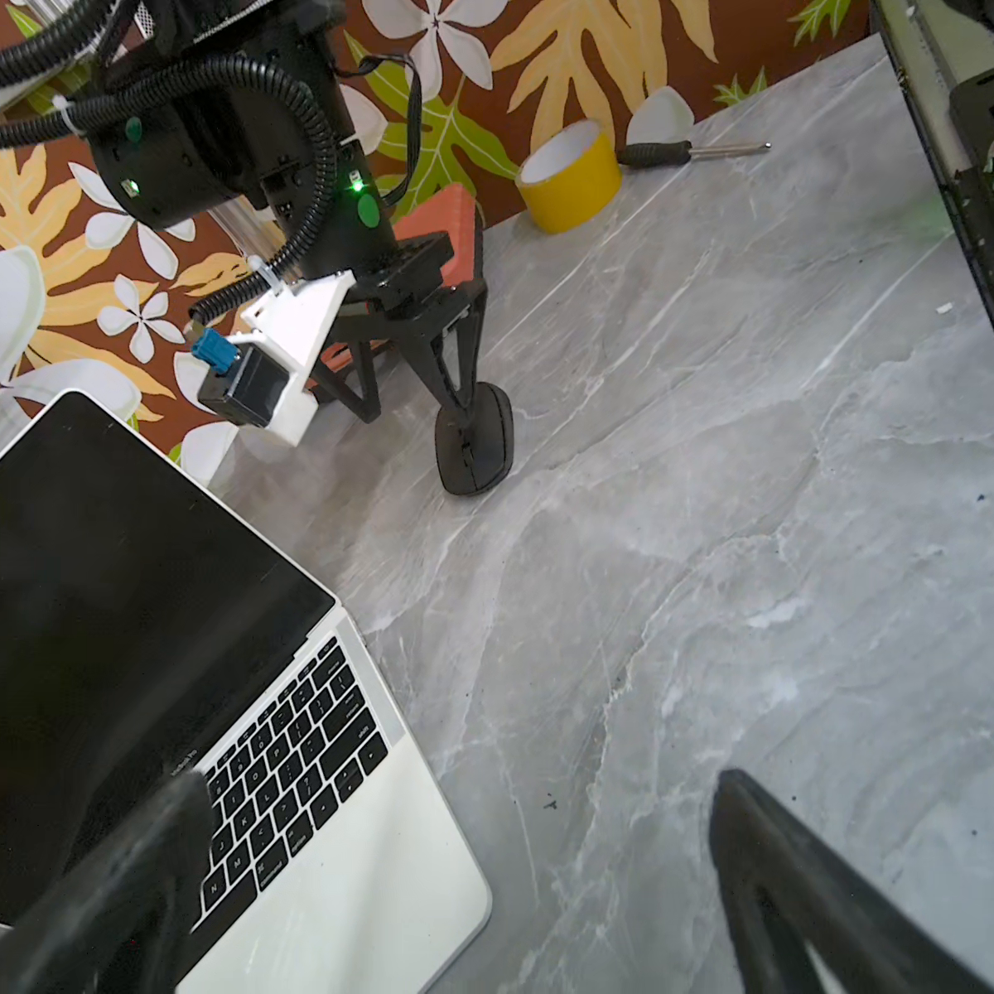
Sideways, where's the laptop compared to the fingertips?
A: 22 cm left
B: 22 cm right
A
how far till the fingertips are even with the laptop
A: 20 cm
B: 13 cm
A
